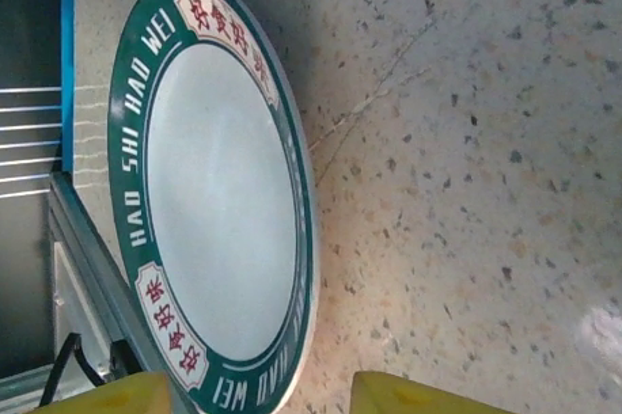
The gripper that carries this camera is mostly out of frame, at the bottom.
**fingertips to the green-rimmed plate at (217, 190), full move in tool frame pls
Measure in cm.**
Go 1.6 cm to the left, 2.3 cm down and 13.5 cm forward.

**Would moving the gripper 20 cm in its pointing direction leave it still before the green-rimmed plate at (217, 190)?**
No

